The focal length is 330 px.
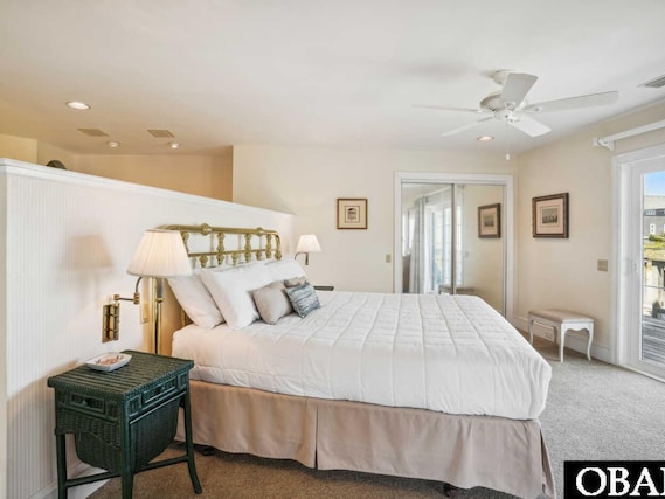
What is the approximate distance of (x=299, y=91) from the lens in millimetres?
2853

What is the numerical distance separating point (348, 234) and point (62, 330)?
142 inches

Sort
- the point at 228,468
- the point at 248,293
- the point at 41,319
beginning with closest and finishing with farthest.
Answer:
the point at 41,319 < the point at 228,468 < the point at 248,293

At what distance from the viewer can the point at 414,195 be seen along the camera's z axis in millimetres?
4927

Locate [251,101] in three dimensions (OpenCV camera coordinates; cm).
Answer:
(-75, -138, 305)

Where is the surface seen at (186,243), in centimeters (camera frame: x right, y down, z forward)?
(-111, -4, 247)

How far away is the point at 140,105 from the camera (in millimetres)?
3136

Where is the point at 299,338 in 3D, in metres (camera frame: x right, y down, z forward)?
(-0.20, 0.53, 1.99)

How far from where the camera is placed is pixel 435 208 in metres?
5.02

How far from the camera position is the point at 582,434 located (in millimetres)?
2338

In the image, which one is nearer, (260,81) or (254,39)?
(254,39)

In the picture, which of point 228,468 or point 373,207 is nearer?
point 228,468

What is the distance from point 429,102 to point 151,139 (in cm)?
348

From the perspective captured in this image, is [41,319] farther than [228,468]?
No

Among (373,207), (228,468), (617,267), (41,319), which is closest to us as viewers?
(41,319)

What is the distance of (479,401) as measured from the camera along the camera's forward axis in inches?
66.6

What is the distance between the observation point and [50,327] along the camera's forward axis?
60.2 inches

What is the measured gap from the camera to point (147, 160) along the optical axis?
5.17 metres

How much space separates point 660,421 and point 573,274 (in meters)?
1.96

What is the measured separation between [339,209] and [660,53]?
10.8 feet

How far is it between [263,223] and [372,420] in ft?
8.74

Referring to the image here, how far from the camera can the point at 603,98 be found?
2.20 m

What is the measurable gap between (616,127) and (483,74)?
2091mm
